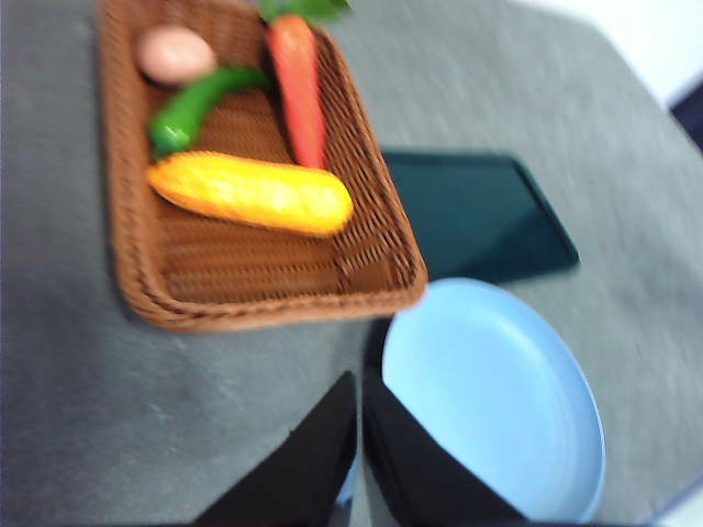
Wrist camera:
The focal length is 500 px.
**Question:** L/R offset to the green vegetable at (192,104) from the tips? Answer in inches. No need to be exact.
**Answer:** left 5

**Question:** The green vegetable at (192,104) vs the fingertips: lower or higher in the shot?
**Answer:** Higher.

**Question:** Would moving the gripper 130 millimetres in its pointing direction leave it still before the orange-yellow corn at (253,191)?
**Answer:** Yes.

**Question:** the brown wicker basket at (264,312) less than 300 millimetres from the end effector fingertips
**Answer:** Yes.

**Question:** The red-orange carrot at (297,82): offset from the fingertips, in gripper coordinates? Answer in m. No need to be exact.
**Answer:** left 0.05, up 0.07 and forward 0.33

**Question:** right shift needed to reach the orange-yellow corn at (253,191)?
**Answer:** No.

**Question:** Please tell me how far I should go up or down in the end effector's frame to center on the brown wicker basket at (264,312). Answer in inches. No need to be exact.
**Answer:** down 2

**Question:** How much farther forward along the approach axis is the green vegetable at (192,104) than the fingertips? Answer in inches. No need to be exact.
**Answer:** 11

